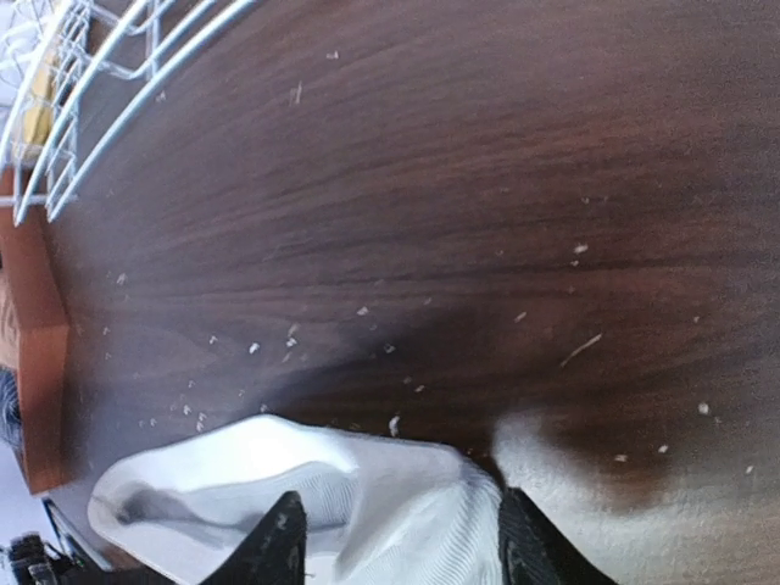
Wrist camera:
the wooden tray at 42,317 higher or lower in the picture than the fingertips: higher
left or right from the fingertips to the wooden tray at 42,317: left
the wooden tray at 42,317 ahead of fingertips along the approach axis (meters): 0.177
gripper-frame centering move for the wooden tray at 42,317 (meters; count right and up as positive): (-0.313, -0.043)
